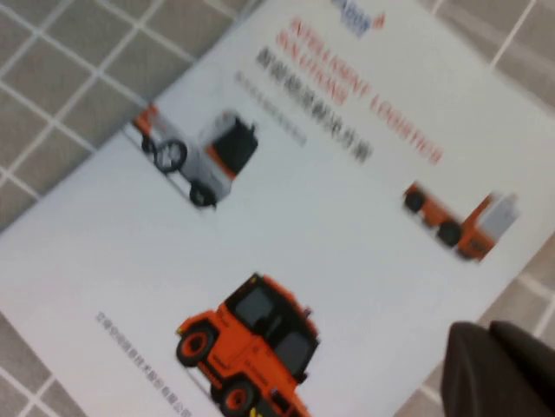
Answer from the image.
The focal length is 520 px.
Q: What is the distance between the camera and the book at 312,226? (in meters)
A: 0.288 m.
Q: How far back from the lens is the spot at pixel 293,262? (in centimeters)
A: 28.2 cm.
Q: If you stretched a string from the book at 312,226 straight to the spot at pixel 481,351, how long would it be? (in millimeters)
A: 191 mm.
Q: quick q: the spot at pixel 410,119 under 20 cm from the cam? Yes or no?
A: No.
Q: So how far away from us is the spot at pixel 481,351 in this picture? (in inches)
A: 3.9 in.
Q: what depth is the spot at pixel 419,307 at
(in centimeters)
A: 27.7 cm.
